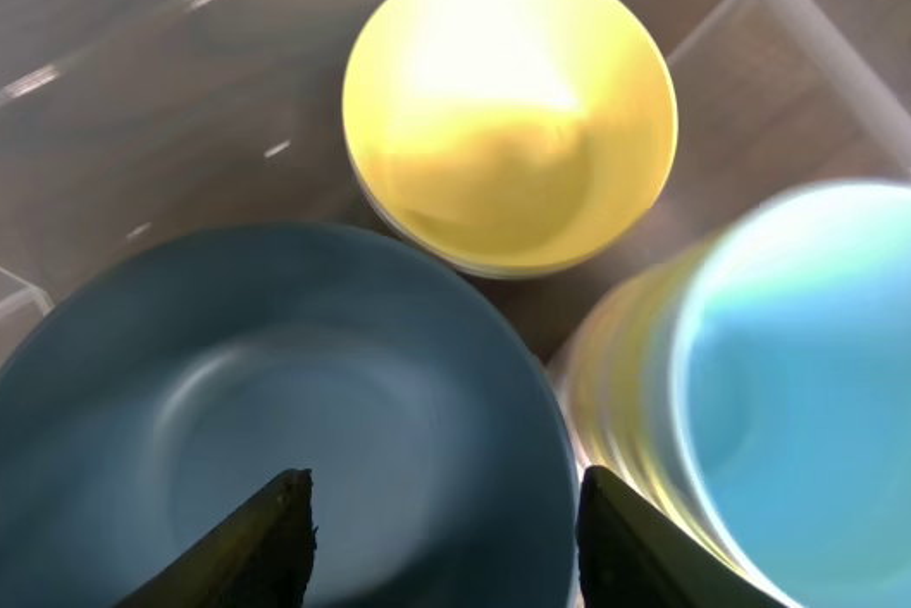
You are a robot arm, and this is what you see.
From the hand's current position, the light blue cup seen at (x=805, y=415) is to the right.
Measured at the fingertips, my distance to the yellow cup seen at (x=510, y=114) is 7.1 in.
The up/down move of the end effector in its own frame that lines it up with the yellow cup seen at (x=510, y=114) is 1.5 in up.
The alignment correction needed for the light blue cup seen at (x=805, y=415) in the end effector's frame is 4.0 in right and 0.9 in down.
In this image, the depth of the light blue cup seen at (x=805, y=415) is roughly 5.9 in.
